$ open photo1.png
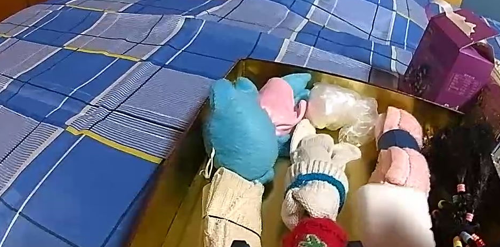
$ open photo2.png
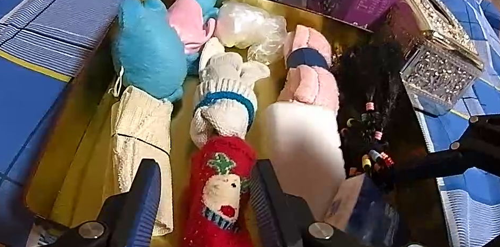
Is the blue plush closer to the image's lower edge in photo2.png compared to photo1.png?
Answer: no
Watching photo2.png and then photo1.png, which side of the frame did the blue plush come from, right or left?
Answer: left
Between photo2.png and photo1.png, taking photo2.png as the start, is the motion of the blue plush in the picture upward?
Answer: no
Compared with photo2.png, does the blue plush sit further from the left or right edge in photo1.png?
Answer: left
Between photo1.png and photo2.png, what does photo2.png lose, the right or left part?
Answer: left
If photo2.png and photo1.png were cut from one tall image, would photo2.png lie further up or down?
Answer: down
